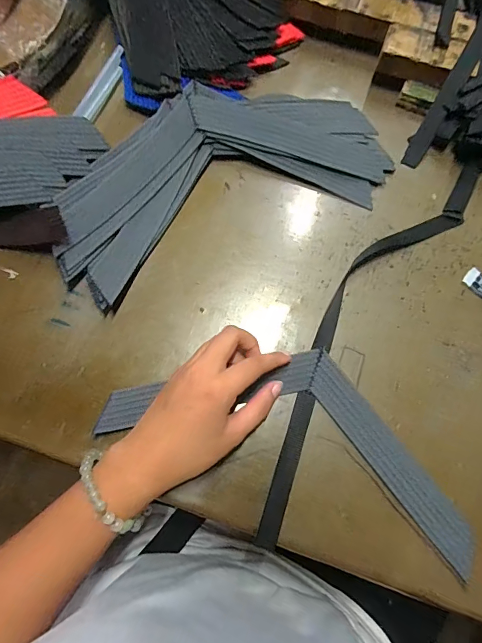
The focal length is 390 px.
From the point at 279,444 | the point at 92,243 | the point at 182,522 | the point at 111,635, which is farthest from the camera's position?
the point at 182,522

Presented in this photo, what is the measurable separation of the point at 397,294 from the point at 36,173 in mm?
345

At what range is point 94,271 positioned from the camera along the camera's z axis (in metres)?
0.342

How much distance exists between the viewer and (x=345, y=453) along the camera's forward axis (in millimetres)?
319

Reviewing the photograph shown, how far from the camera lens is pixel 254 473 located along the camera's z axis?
0.312 metres

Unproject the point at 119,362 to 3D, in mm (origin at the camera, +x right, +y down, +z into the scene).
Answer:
(-105, 36, 337)

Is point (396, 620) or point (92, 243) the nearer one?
point (92, 243)

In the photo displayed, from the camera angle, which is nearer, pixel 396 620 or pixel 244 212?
pixel 244 212

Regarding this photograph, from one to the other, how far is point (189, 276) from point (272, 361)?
0.114m

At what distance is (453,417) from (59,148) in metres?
0.427

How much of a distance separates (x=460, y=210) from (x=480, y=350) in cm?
13.7

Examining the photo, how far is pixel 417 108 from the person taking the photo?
403 millimetres

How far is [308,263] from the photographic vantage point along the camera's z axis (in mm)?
364

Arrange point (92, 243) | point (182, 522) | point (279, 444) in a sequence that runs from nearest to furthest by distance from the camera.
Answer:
point (279, 444) < point (92, 243) < point (182, 522)

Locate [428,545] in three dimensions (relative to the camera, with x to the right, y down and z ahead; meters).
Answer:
(0.144, 0.172, 0.301)

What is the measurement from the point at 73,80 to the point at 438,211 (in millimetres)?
403

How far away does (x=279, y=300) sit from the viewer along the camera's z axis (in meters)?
0.353

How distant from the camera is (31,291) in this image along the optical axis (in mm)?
351

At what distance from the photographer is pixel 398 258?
0.367 meters

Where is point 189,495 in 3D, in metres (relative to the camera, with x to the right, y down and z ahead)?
(-0.041, 0.139, 0.311)

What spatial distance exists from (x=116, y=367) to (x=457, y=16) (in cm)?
47.8

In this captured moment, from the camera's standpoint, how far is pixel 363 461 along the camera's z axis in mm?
317
